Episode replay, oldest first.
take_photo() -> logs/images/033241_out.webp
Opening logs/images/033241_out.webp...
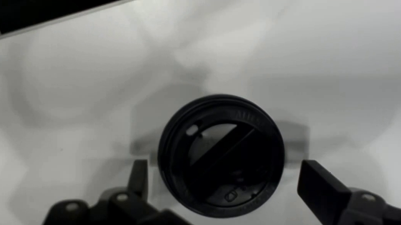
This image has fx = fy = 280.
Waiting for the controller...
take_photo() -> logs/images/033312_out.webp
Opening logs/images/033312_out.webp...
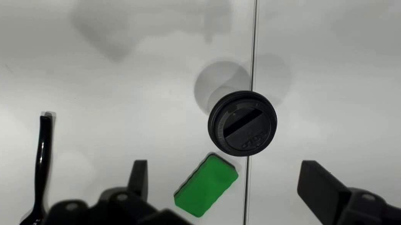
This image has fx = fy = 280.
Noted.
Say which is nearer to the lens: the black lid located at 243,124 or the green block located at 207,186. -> black lid
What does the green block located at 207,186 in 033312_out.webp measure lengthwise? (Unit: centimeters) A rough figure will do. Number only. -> 11
